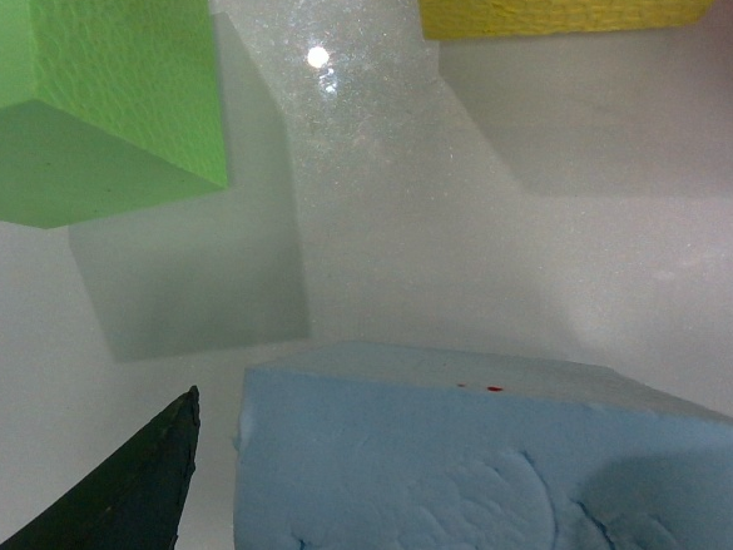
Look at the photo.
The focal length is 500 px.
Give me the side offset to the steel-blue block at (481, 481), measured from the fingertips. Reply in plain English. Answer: 0.9 cm right, approximately.
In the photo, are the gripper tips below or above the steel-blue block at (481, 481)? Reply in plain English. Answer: The gripper tips appear above the steel-blue block at (481, 481) in the photo.
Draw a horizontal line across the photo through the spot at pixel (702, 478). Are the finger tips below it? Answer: No.
